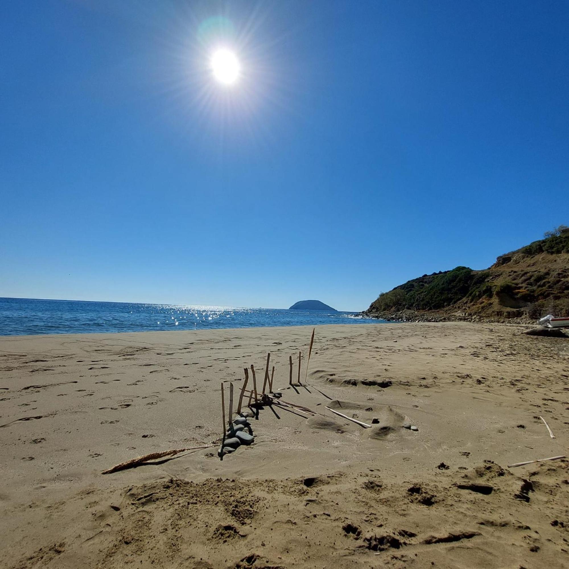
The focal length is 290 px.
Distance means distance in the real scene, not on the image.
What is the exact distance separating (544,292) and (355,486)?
129 ft

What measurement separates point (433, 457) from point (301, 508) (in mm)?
2027

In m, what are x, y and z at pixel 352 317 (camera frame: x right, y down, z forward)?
(18.04, 8.74, 76.56)

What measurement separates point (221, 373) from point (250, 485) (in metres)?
4.83

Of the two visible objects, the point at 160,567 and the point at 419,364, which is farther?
the point at 419,364

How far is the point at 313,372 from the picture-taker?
7.82m

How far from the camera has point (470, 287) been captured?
44750 millimetres

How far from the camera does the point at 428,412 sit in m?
5.07

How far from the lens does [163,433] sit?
422 centimetres

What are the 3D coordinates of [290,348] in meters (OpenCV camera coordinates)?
(0.24, 2.74, 12.23)

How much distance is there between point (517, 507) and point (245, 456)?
2.79 m

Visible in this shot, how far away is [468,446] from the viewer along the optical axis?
3904 millimetres

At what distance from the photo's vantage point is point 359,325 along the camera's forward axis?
91.1 feet

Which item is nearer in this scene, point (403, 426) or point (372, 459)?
point (372, 459)

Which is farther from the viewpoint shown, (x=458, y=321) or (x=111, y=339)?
(x=458, y=321)

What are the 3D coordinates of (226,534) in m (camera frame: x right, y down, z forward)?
(-0.47, 1.99, 2.30)

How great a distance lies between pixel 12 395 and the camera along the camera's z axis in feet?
18.3

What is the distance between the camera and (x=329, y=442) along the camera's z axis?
4.02m

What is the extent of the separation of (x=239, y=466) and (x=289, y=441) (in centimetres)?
90

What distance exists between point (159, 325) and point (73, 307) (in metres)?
54.1

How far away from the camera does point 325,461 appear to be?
3.48 metres

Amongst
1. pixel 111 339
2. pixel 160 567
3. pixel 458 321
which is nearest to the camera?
pixel 160 567

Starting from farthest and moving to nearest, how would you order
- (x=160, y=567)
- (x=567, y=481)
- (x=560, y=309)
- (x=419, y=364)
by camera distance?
1. (x=560, y=309)
2. (x=419, y=364)
3. (x=567, y=481)
4. (x=160, y=567)
